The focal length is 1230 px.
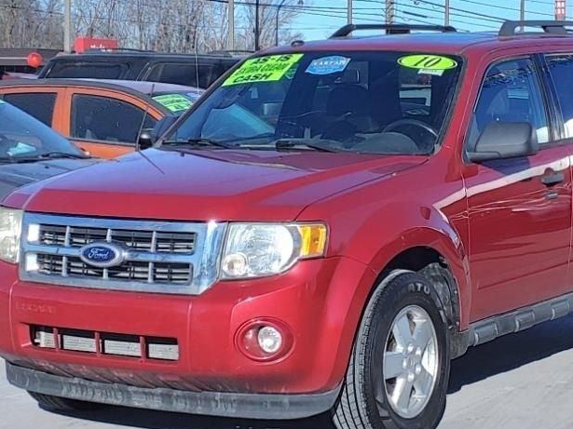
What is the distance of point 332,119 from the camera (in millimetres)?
6118

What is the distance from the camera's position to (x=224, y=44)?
7076cm

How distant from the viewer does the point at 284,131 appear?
6.13 meters

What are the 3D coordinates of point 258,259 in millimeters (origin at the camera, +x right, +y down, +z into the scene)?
(-110, 177, 4853)

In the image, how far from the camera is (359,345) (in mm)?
5041

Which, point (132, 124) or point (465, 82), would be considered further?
point (132, 124)

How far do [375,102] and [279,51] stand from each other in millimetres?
953

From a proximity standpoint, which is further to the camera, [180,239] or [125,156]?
[125,156]

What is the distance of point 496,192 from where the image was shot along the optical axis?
5921 mm

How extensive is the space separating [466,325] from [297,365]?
4.04ft

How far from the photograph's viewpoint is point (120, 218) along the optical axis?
504 cm

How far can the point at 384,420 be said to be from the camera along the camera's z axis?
5168 mm

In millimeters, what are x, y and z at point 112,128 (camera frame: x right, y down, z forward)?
(-1632, -804, 11596)

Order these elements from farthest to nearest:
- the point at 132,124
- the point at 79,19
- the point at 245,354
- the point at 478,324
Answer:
the point at 79,19
the point at 132,124
the point at 478,324
the point at 245,354

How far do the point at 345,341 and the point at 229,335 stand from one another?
47 centimetres

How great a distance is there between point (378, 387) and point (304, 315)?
1.81ft

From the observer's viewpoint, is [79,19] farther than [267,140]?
Yes

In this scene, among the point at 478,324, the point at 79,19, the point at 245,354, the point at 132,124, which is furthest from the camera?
the point at 79,19

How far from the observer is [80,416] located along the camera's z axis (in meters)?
6.00

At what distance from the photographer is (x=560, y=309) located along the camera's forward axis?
6533 millimetres

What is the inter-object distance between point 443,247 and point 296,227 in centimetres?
91

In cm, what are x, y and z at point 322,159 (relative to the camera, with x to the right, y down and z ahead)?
(17, -25, 563)

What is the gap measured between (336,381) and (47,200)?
57.9 inches
